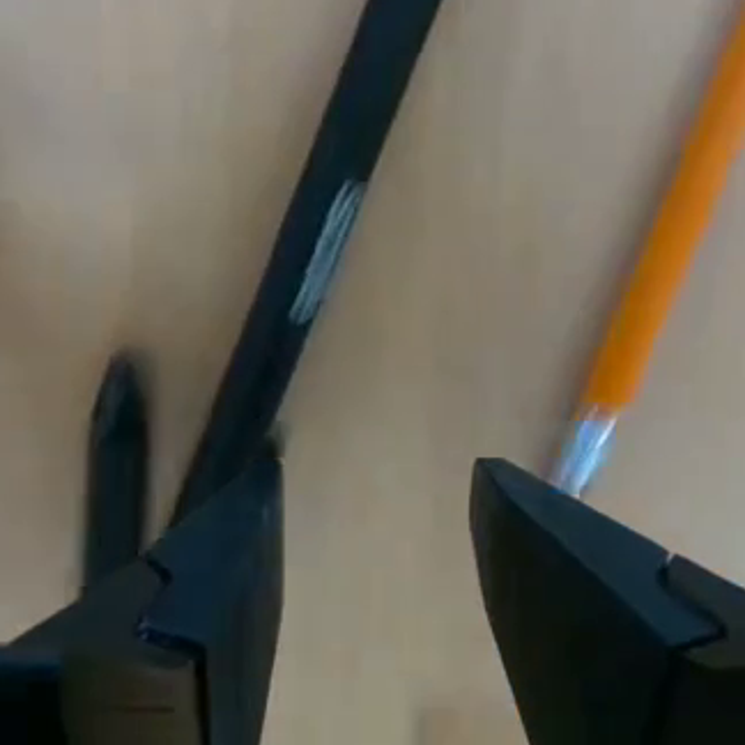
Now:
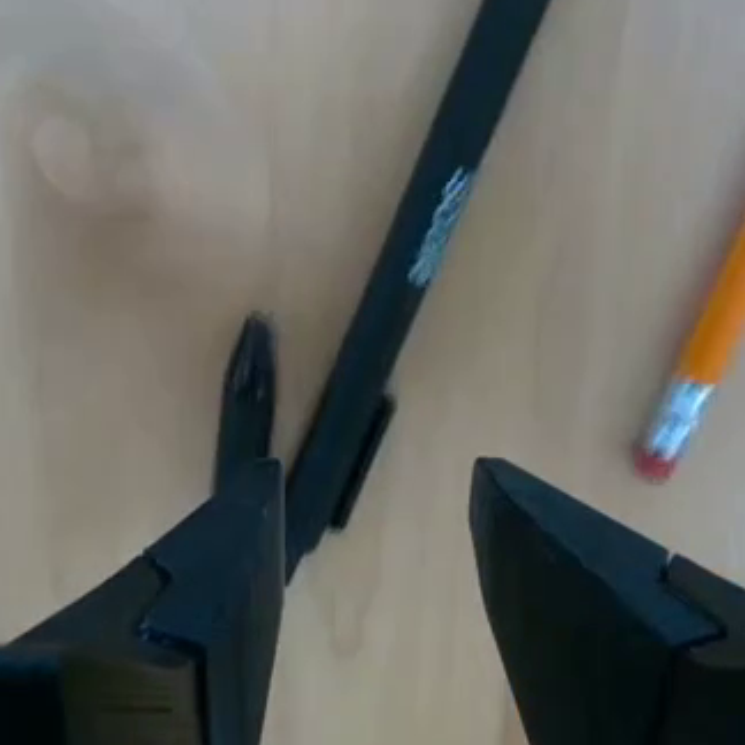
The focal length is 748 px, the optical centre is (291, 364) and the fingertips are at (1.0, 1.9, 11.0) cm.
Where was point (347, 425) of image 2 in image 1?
[236, 460]
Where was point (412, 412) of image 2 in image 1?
[304, 450]
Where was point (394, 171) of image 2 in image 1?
[272, 190]
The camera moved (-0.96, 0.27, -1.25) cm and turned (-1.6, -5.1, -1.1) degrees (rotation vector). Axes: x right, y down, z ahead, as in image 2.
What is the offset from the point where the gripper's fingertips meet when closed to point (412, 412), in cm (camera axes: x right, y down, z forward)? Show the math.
In image 1: (304, 450)
Lens distortion: small
Corrected for the turn = (304, 450) rotated by (1.6, 5.1, 1.1) degrees = (369, 430)
Shift in x = 369 - 412 = -43 px
Pixels from centre = 369 - 291 = 78 px
Depth = (focal length × move right - pixels from centre × move ahead) / shift = (748 × (-0.96) - 78 × (-1.25)) / (-43) = (-718.08 - (-97.5)) / (-43) = -620.58 / (-43) = 14.4 cm
Right of the camera = (x - centre x) × depth / focal length = (412 - 291) × 14.4 / 748 = 2.3 cm
Down from the camera = (y - centre y) × depth / focal length = (412 - 364) × 14.4 / 748 = 0.9 cm
Offset = (right, down, depth) - fingertips = (2.3, 0.9, 14.4) - (1.0, 1.9, 11.0) = (1.3, -1.0, 3.4) cm
Between the fingers? no
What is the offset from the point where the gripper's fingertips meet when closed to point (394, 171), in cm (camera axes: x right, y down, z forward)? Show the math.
In image 1: (272, 190)
Lens distortion: small
Corrected for the turn = (272, 190) rotated by (1.6, 5.1, 1.1) degrees = (342, 168)
Shift in x = 342 - 394 = -52 px
Pixels from centre = 342 - 291 = 51 px
Depth = (focal length × move right - pixels from centre × move ahead) / shift = (748 × (-0.96) - 51 × (-1.25)) / (-52) = (-718.08 - (-63.75)) / (-52) = -654.33 / (-52) = 12.6 cm
Right of the camera = (x - centre x) × depth / focal length = (394 - 291) × 12.6 / 748 = 1.7 cm
Down from the camera = (y - centre y) × depth / focal length = (171 - 364) × 12.6 / 748 = -3.3 cm
Offset = (right, down, depth) - fingertips = (1.7, -3.3, 12.6) - (1.0, 1.9, 11.0) = (0.7, -5.2, 1.6) cm
Between the fingers? no
